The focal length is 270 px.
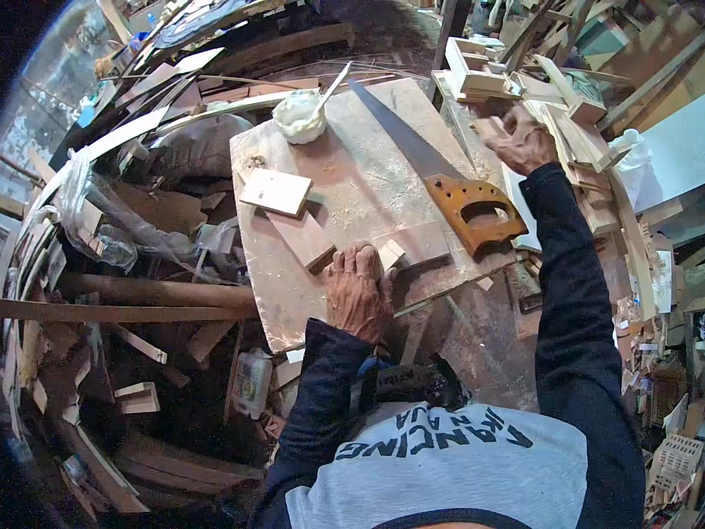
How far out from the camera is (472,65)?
430 mm

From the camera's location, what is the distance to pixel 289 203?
386 millimetres

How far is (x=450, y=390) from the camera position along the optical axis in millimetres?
414

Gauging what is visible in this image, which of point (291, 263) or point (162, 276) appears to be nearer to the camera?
point (291, 263)

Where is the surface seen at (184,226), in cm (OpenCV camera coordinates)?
(-69.2, -15.7, 94.7)

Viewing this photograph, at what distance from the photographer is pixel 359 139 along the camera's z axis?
43.5 centimetres

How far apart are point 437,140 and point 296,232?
284mm

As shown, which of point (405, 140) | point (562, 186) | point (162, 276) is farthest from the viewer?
point (162, 276)

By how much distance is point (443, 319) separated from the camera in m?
1.284

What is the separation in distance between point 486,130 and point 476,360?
1.226 metres

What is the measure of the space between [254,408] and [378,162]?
1.347m

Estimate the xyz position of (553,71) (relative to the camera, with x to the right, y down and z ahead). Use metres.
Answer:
(0.490, -0.513, 0.413)

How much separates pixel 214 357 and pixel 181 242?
56.4 cm

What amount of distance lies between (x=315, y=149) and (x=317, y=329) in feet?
0.982

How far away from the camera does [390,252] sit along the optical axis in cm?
34.4

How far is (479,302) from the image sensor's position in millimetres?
1284

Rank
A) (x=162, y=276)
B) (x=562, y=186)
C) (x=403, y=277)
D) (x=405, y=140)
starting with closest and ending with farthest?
1. (x=562, y=186)
2. (x=403, y=277)
3. (x=405, y=140)
4. (x=162, y=276)

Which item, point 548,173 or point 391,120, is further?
point 391,120

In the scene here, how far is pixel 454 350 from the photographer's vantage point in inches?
48.37

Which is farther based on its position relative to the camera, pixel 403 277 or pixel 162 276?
pixel 162 276

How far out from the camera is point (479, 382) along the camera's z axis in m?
1.201

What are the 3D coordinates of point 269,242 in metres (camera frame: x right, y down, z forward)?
(-0.131, -0.034, 0.409)

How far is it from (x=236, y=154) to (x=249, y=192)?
132 mm
